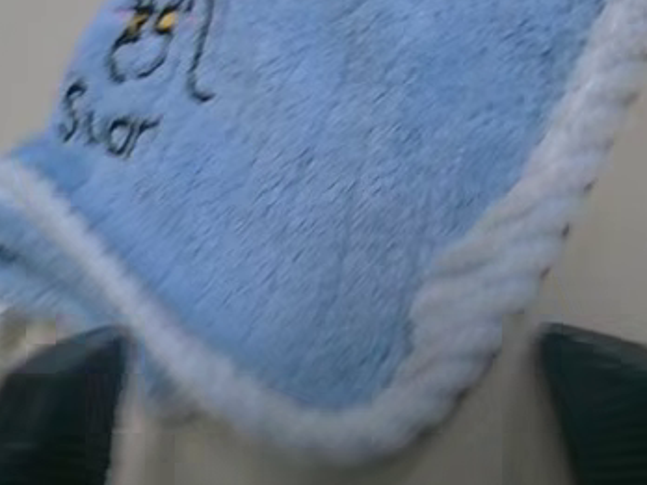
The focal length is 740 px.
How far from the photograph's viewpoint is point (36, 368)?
8.4cm

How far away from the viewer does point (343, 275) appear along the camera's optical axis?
0.115m

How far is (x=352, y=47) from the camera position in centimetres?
12.9

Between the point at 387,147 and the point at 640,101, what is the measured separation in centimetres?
3.6

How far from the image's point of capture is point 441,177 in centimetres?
11.0

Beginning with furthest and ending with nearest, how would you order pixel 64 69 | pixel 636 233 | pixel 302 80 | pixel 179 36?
pixel 64 69 > pixel 179 36 > pixel 302 80 > pixel 636 233

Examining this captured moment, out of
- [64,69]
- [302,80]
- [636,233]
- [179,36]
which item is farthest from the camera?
[64,69]

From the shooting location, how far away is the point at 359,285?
0.369ft

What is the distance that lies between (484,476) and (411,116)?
0.180 ft

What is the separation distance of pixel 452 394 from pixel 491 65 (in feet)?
0.158

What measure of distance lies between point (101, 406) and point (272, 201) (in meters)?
0.051

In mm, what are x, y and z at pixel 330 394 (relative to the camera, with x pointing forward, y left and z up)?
(109, -1, -23)

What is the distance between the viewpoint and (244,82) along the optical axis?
14.5cm

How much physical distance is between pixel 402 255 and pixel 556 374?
0.090 ft

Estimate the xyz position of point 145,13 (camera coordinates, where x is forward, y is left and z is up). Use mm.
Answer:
(171, 41, 53)

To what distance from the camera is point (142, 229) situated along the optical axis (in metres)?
0.151

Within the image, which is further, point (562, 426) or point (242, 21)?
point (242, 21)

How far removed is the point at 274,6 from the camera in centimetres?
14.6

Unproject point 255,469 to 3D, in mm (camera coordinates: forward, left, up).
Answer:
(114, 11, -36)

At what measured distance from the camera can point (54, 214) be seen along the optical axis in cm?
13.2

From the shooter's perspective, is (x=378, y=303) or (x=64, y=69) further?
(x=64, y=69)

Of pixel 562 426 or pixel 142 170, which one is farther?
pixel 142 170
